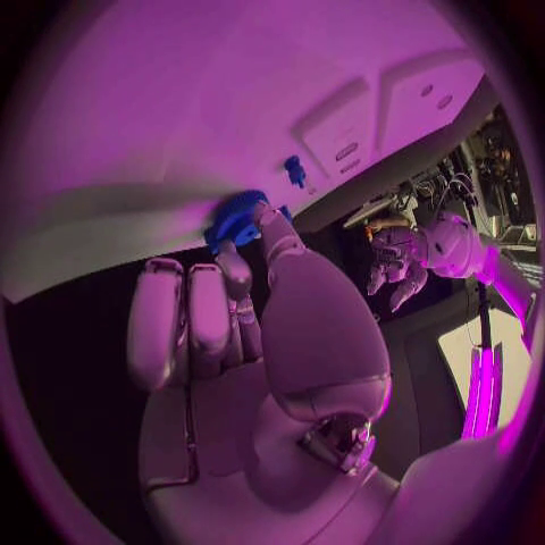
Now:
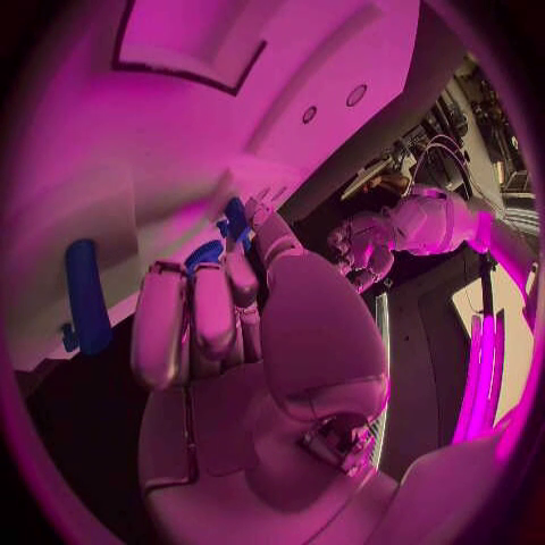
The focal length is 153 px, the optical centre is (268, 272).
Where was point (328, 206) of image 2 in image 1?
[330, 232]
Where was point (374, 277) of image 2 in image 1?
[413, 288]
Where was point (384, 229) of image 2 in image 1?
[418, 246]
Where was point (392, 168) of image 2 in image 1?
[395, 207]
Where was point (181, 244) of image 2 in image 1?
[241, 153]
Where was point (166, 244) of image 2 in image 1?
[234, 121]
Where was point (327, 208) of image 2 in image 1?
[326, 235]
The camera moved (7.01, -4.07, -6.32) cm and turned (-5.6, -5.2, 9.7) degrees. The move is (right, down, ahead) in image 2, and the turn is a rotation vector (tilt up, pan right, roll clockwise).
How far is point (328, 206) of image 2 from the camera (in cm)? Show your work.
Same point in image 1: (330, 232)
Lens distortion: too large to triangulate
Depth by eye ≈ 199.1 cm
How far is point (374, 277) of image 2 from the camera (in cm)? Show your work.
Same point in image 1: (413, 288)
Lens distortion: too large to triangulate
Depth by eye ≈ 22.0 cm
